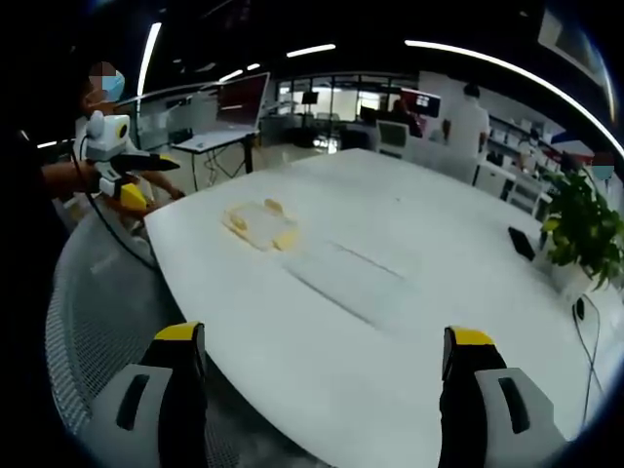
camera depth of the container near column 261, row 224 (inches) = 16.6
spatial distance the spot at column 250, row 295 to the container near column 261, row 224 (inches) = 7.2
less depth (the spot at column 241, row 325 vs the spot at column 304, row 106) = spot at column 241, row 325
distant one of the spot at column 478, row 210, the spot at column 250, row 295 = spot at column 478, row 210
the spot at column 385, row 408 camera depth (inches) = 6.1
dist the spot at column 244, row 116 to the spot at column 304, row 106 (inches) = 187.7
